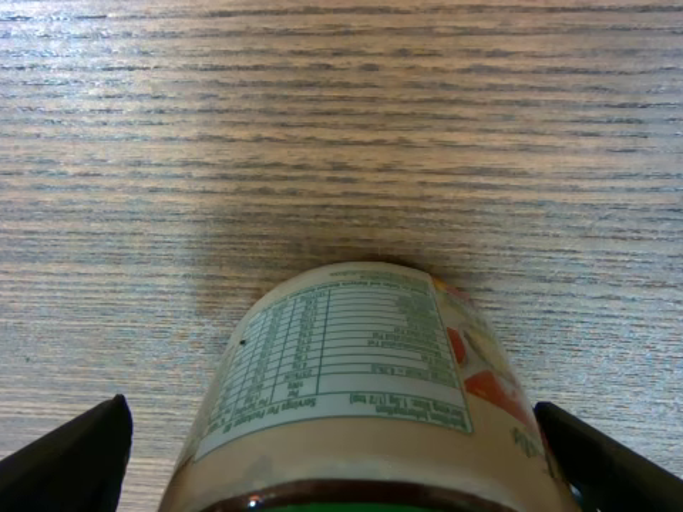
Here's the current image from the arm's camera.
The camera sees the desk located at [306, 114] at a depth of 0.092m.
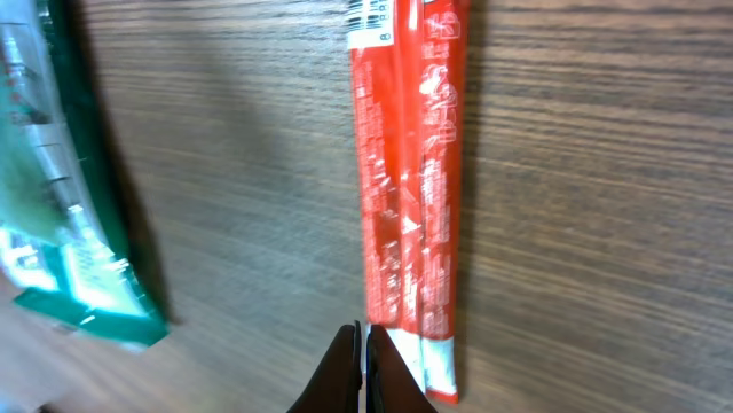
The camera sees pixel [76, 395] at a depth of 0.318m.
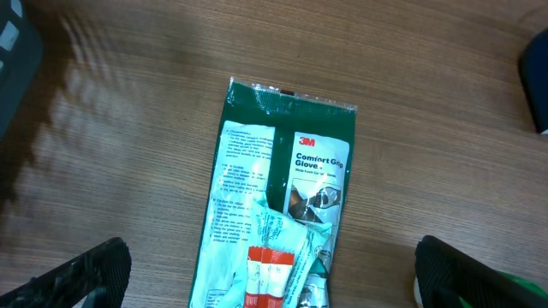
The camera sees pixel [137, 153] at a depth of 0.266m.
